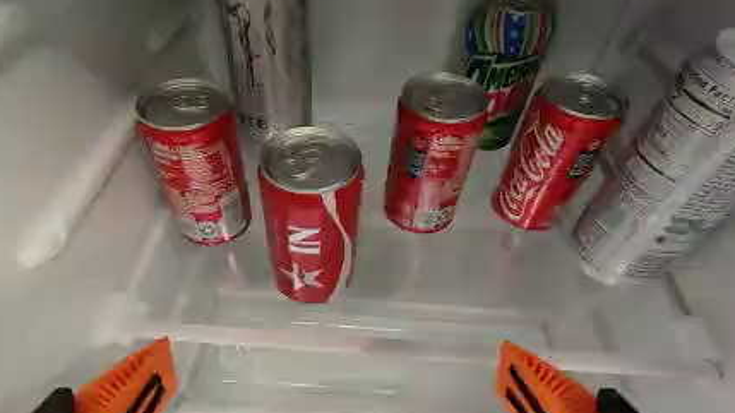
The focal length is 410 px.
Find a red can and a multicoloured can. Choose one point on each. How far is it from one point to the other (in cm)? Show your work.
Red can: at (571, 117), depth ≈ 25.2 cm
Multicoloured can: at (184, 119), depth ≈ 23.5 cm
Offset across the image ≈ 23.4 cm
Depth offset = 25.2 − 23.5 = 1.7 cm
Distance = √(offset across the image² + depth offset²) = √(23.4² + 1.7²) = 23.5 cm
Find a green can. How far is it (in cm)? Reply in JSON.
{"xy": [511, 28], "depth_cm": 30.0}
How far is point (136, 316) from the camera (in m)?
0.27
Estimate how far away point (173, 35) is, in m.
0.32
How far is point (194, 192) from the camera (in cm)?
26.3
